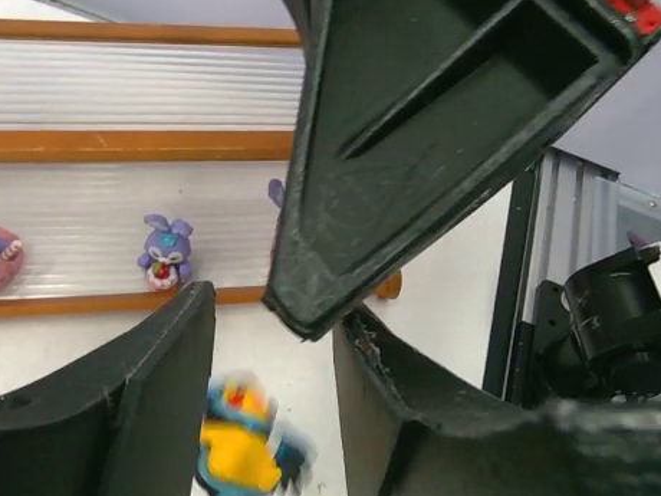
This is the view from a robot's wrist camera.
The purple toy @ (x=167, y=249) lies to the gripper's left.
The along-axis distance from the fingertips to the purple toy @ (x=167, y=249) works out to one hundred ninety-seven millimetres.
